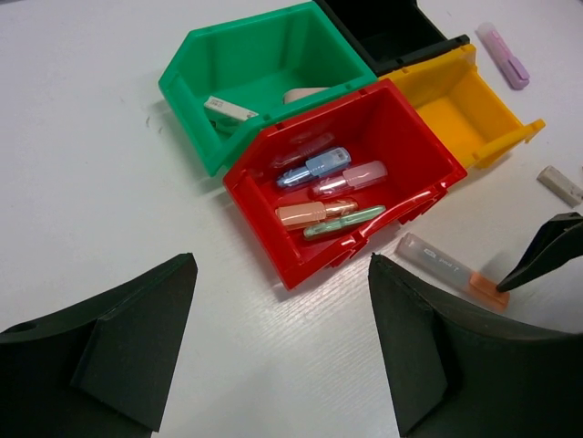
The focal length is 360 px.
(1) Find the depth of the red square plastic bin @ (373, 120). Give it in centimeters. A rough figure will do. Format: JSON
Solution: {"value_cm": 37}
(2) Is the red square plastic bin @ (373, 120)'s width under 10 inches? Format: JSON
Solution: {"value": true}
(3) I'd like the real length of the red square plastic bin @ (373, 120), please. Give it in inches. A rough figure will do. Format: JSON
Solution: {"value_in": 7}
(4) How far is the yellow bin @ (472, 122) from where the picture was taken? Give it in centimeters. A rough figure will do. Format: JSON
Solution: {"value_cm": 45}
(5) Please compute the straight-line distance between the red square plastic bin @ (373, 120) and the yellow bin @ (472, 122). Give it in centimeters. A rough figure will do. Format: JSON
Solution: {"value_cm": 17}
